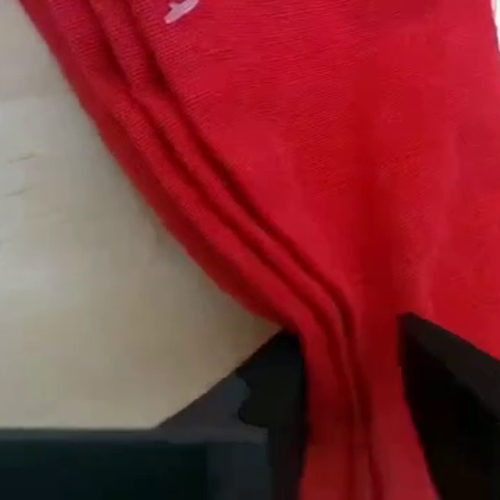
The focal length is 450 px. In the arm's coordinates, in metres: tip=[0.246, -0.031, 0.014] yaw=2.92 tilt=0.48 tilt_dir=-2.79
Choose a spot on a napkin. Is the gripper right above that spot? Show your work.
Napkin: pixel (353, 334)
Going straight down, the gripper lands at: (357, 331)
Gap right in the image ~ -0.002 m
Gap up in the image ~ 0.000 m
Image right, in the arm's axes = (cos(yaw), sin(yaw)) = (cos(2.92), sin(2.92)) = (-0.976, 0.220)
Image up, in the arm's axes = (-sin(yaw), cos(yaw)) = (-0.220, -0.976)
Move = gap right * image right + gap up * image up = -0.002 * (-0.976, 0.220) + 0.000 * (-0.220, -0.976) = (0.002, 0.000) m
Goal = tip + move = (0.246, -0.031) + (0.002, 0.000) = (0.248, -0.031) m
Length of the move = sqrt(0.002**2 + 0.000**2) = 0.002 m
Lined up (within 0.02 m)? 0.002 < 0.02, so yes
